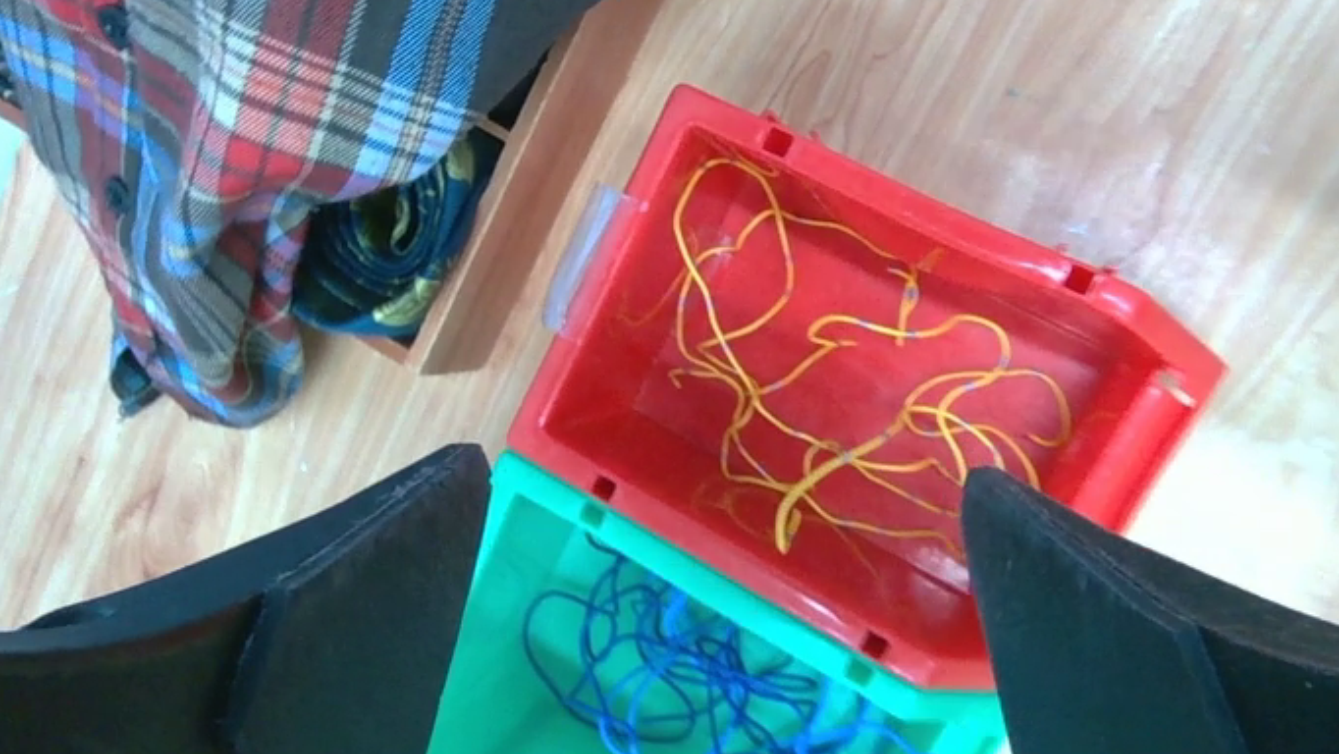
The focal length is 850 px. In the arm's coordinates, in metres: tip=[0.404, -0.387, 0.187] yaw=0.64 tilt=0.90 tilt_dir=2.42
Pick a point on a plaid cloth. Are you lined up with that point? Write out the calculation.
Plaid cloth: pixel (267, 36)
Spot straight below the gripper: (841, 419)
Error right in the picture ≈ -0.115 m
Error up in the picture ≈ 0.093 m
Picture right, in the arm's axes = (cos(yaw), sin(yaw)) = (cos(0.64), sin(0.64)) = (0.802, 0.597)
Picture up, in the arm's axes = (-sin(yaw), cos(yaw)) = (-0.597, 0.802)
Move = error right × picture right + error up × picture up = -0.115 × (0.802, 0.597) + 0.093 × (-0.597, 0.802) = (-0.148, 0.006) m
Target = tip + move = (0.404, -0.387) + (-0.148, 0.006) = (0.256, -0.381) m
Length of the move = √((-0.148)² + 0.006²) = 0.148 m
Lined up (within 0.02 m)? 0.148 ≥ 0.02, so no
